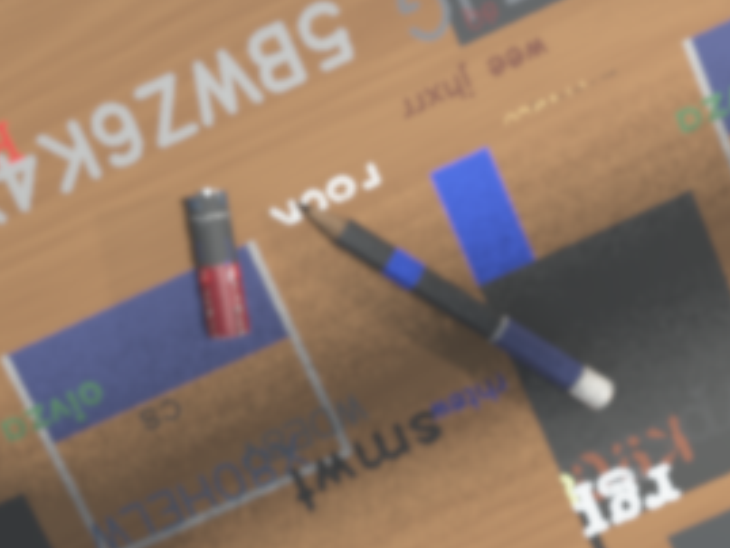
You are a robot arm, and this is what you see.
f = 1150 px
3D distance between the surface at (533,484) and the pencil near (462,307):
73 millimeters.
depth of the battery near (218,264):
391 millimeters.
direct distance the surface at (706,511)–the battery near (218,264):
201 millimeters.
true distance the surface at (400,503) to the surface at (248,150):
139 millimeters.
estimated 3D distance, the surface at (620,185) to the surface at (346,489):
146 millimeters.
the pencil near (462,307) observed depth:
401 millimeters.
